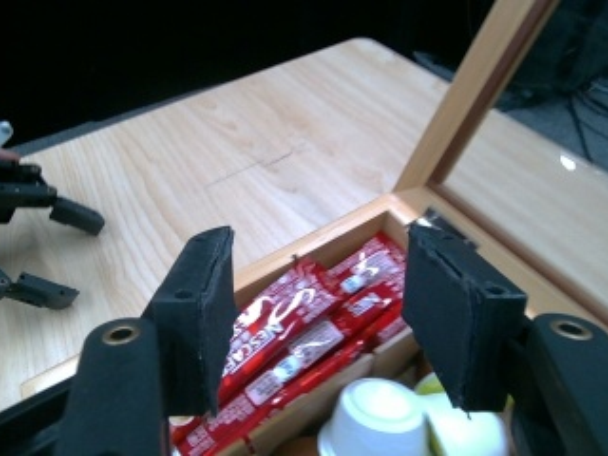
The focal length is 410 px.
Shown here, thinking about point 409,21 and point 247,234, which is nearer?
point 247,234

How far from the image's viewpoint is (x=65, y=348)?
277 mm

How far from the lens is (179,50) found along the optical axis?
1.171 metres

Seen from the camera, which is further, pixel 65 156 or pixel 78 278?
pixel 65 156

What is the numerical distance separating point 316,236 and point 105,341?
186mm

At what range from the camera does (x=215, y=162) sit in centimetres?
40.2

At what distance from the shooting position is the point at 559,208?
0.357 meters

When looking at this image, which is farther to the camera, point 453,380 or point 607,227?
point 607,227

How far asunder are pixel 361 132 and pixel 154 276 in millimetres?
250

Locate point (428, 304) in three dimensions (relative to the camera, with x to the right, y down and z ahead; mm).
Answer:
(27, 17, 91)

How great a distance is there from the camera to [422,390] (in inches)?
8.35

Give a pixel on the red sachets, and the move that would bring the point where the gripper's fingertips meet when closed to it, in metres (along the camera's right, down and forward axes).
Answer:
[303, 346], offset (-0.005, 0.052, 0.092)

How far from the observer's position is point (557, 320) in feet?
0.225

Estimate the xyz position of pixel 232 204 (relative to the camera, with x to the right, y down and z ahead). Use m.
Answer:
(-0.063, -0.021, 0.364)

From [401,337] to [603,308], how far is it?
9.3 cm

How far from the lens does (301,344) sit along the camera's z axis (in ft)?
0.674

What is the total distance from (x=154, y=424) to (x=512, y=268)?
0.210 m

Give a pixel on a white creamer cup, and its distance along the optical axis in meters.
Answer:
(373, 417), 0.179 meters

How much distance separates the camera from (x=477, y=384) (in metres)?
0.077
